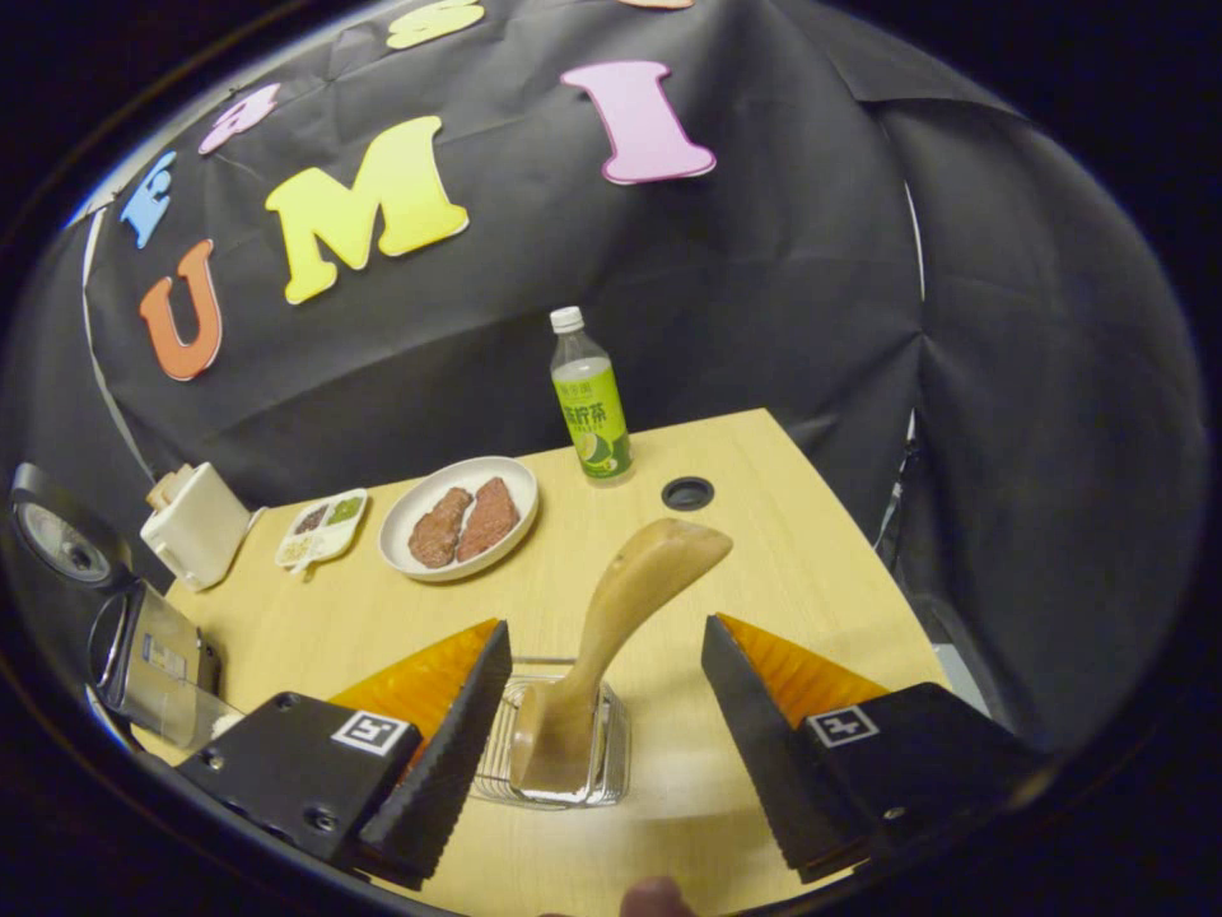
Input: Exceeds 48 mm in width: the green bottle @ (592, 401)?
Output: yes
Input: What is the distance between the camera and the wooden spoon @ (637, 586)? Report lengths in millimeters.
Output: 119 mm.
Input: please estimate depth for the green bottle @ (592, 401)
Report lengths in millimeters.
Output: About 389 mm.
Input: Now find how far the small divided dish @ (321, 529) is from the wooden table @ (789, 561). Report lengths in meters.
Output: Roughly 0.597 m.
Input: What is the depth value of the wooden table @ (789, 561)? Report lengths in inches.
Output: Its depth is about 11.6 in.
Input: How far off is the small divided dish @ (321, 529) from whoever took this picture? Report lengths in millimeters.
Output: It's 503 mm away.
